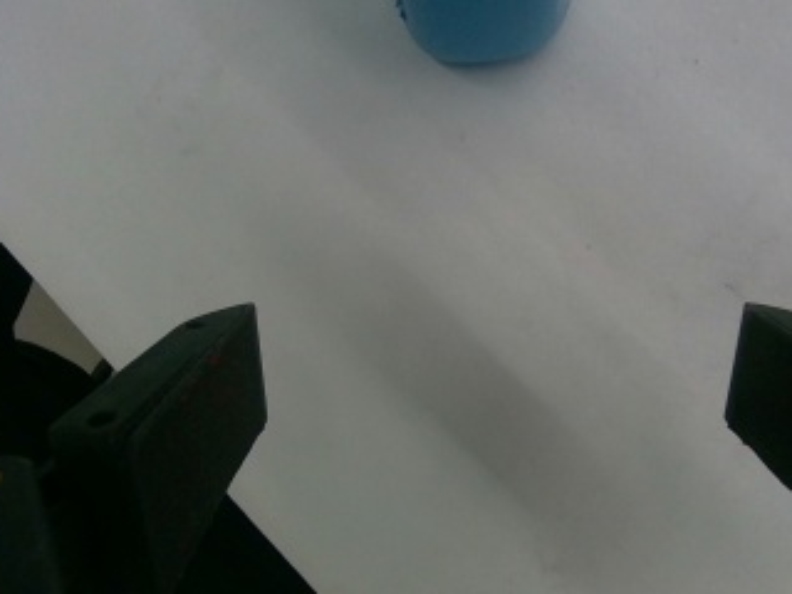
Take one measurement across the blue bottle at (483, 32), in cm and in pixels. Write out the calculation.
Physical size ≈ 3.7 cm
Edges: (409, 32), (555, 32)
Size in pixels = 555 − 409 = 146 px
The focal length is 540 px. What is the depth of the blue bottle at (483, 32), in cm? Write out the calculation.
Depth = focal length × physical size ÷ size in pixels = 540 × 3.7 ÷ 146 = 13.7 cm
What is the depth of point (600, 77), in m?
0.146
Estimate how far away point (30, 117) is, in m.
0.167
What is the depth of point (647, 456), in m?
0.142
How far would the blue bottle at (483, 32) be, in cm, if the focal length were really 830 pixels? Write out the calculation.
Depth = focal length × physical size ÷ size in pixels = 830 × 3.7 ÷ 146 = 21.0 cm
